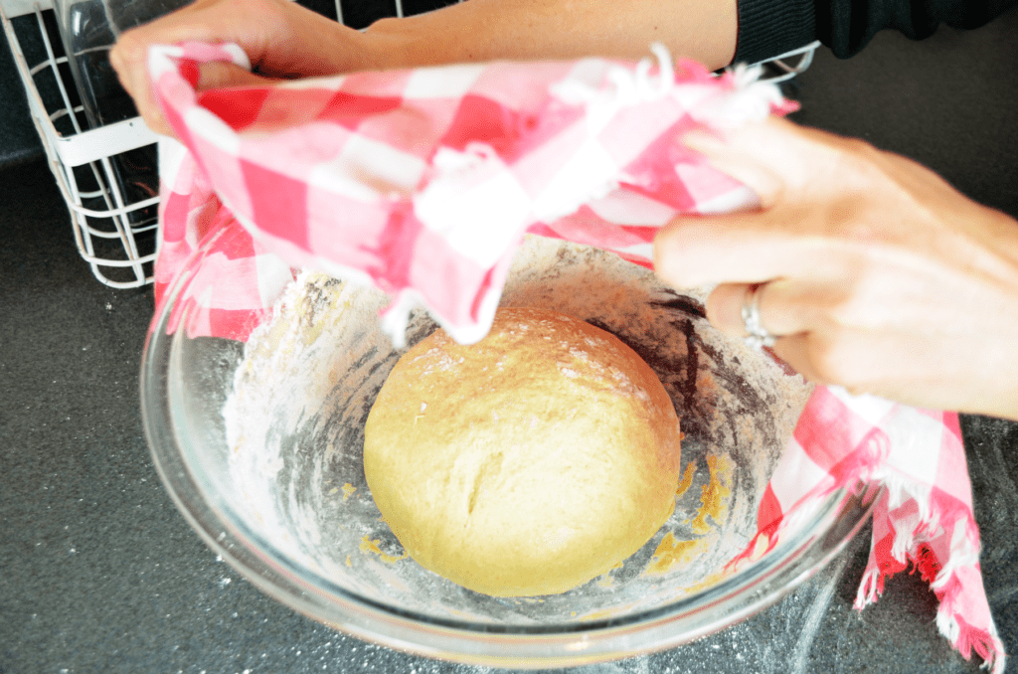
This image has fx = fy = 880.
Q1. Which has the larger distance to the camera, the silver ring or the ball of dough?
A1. the ball of dough

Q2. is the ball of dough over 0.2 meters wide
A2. no

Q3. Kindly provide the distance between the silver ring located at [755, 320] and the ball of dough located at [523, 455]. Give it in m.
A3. 0.132 meters

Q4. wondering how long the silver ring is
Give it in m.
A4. 0.018 meters

